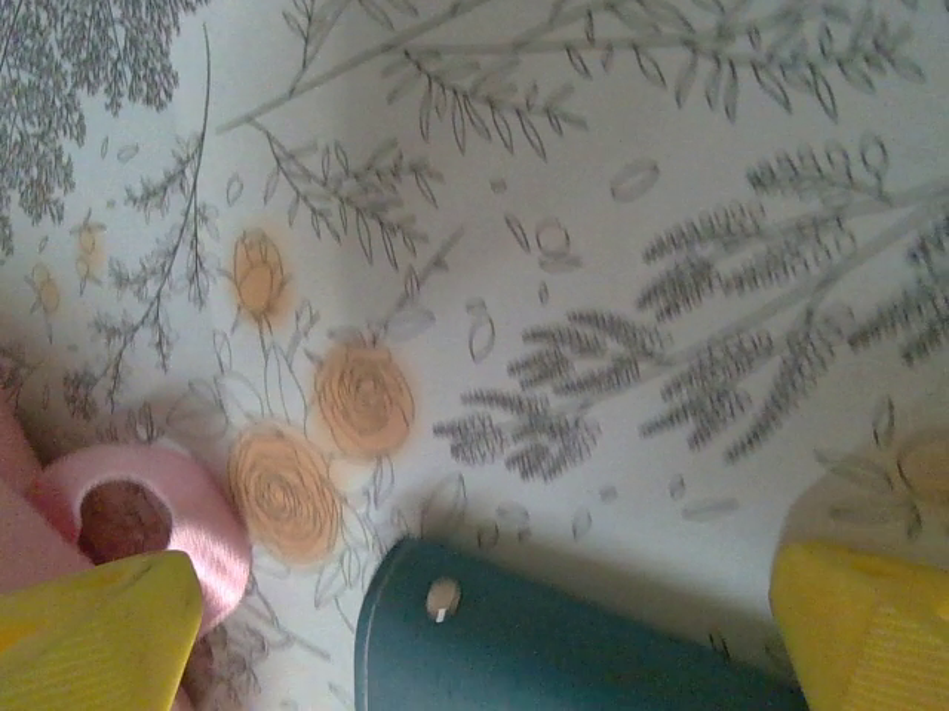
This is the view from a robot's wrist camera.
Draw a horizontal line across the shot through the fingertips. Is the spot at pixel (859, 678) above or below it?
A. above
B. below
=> B
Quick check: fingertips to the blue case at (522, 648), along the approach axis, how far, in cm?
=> 0.5 cm
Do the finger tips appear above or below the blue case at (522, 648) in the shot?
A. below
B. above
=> B
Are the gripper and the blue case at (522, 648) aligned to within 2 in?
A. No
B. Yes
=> B
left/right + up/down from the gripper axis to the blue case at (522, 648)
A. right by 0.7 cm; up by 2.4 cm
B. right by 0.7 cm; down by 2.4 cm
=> B
